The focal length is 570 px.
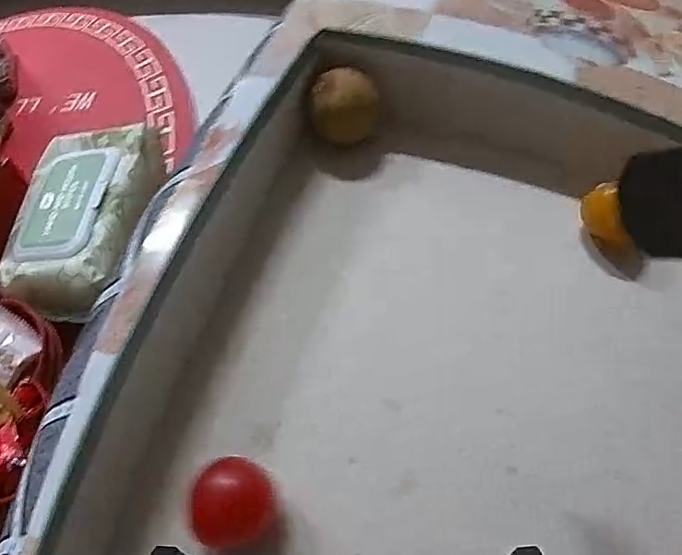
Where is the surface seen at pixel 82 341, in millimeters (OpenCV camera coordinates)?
(-91, 19, 186)

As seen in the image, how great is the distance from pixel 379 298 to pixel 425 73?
80 millimetres

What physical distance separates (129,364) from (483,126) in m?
0.139

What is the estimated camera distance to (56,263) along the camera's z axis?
351 mm

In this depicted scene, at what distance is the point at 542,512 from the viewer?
0.432ft

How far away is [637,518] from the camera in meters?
0.129

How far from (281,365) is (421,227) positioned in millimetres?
62

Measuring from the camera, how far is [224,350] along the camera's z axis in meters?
0.162

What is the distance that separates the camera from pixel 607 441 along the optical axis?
0.140m

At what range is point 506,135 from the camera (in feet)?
0.630

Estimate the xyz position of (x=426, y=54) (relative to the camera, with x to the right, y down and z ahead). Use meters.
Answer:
(0.028, -0.075, 0.178)

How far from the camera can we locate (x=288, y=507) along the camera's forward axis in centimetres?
13.7

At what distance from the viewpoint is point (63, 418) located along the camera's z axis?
0.162 m

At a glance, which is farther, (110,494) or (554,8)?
(554,8)

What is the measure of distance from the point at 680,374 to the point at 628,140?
0.078 meters

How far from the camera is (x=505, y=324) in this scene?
16.0 centimetres

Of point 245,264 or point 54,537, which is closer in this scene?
point 54,537

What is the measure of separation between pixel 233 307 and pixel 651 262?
135 mm

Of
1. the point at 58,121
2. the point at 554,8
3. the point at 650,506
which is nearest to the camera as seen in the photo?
the point at 650,506

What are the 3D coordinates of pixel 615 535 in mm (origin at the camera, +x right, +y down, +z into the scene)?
(74, 65, 127)

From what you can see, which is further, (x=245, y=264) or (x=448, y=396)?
(x=245, y=264)

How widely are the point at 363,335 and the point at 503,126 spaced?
9.1 cm

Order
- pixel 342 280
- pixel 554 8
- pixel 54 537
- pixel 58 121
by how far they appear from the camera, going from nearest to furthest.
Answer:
pixel 54 537
pixel 342 280
pixel 554 8
pixel 58 121
